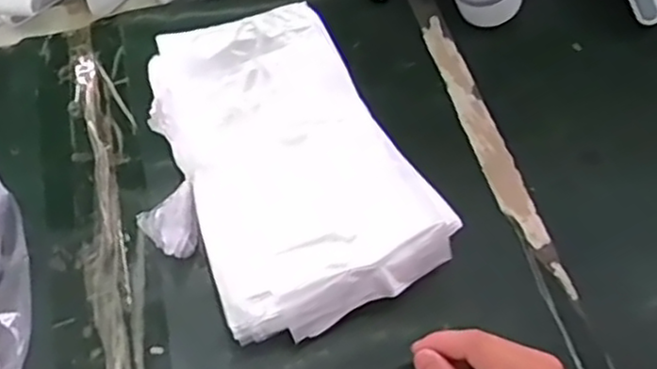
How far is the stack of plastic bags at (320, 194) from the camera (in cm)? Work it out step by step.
Edges: (161, 35), (353, 312)
Physical span ≈ 25.6 cm
Span in pixels = √((353 − 161)² + (312 − 35)²) = 337 px
Focal length ≈ 690 px
Distance = focal length × physical span / span in pixels = 690 × 25.6 / 337 = 52.4 cm
